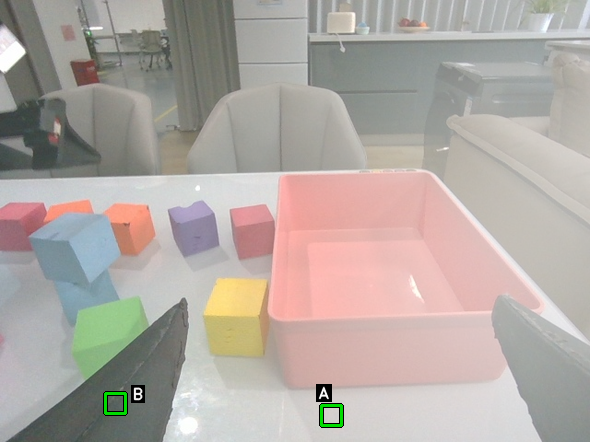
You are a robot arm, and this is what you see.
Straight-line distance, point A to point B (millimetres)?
325
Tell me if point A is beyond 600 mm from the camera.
no
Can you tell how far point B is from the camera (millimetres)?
67
